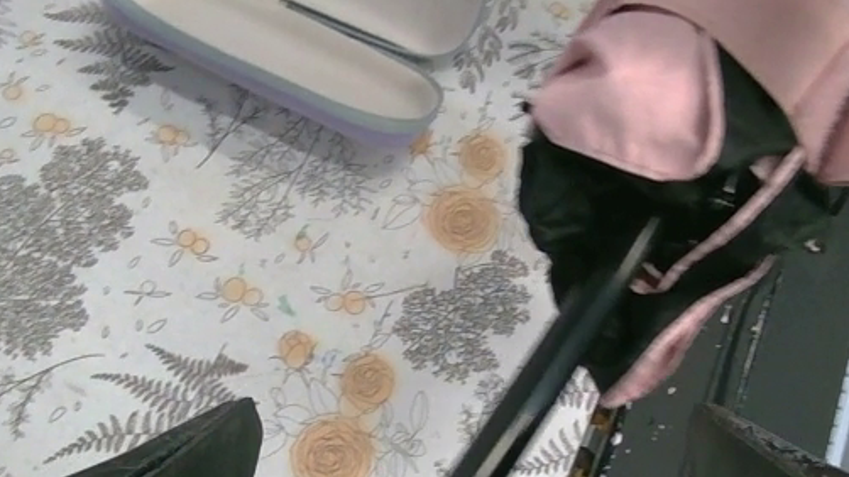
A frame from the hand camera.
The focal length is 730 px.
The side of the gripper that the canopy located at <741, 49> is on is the right.
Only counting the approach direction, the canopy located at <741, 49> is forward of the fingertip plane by 48 millimeters.
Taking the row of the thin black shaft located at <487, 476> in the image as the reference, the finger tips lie above it.
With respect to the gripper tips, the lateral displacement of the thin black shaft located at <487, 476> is 4 millimeters right.
